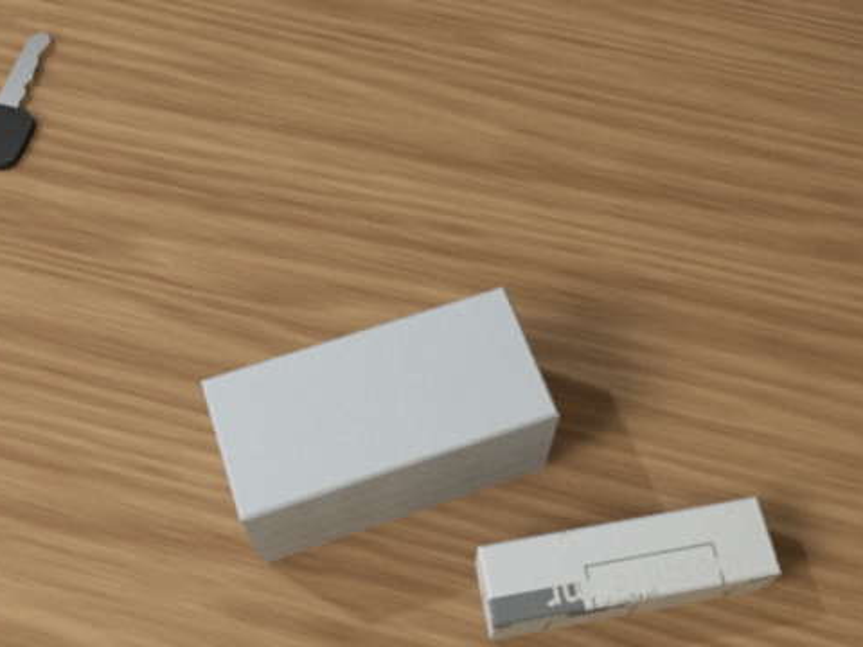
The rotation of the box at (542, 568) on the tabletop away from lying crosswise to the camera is 10 degrees.
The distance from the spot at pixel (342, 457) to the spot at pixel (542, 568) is 0.06 meters.
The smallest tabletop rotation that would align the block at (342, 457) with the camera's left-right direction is 19 degrees.
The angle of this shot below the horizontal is 64 degrees.
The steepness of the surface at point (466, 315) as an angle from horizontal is 0 degrees.
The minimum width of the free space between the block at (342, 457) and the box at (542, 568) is 0.02 meters.
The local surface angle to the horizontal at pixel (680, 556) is 0 degrees.
